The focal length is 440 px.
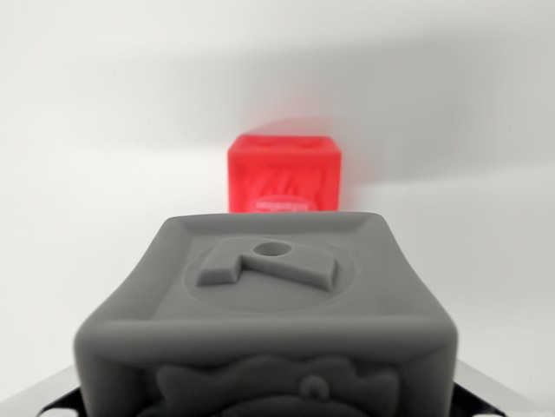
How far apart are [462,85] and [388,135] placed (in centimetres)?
4.7

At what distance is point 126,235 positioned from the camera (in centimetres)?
27.4

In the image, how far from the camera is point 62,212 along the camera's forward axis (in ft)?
0.888

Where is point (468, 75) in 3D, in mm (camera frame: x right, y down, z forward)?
(101, -74, 243)

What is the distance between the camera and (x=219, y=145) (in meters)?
0.257

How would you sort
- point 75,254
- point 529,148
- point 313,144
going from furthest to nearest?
point 75,254 → point 529,148 → point 313,144

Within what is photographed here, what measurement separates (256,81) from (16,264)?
0.190 meters

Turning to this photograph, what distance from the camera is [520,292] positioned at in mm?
280

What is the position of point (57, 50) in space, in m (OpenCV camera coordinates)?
(-0.124, -0.087, 0.243)

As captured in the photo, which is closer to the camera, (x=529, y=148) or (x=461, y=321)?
(x=529, y=148)

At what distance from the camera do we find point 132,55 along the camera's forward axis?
0.798ft

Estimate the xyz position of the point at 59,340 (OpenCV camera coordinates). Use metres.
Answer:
(-0.151, 0.087, 0.297)

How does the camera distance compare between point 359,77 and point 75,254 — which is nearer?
point 359,77

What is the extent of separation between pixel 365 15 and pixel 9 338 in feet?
0.992

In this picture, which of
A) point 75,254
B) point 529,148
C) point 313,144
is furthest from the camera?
point 75,254

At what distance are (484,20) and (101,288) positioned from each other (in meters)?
0.275

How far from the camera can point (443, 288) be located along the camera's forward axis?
0.280 metres

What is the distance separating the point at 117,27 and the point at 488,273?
0.856 ft

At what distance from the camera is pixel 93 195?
10.52 inches

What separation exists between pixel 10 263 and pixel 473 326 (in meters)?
0.300

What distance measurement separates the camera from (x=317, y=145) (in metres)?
0.234

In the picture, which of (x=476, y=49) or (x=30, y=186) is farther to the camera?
(x=30, y=186)

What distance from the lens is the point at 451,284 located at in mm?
280
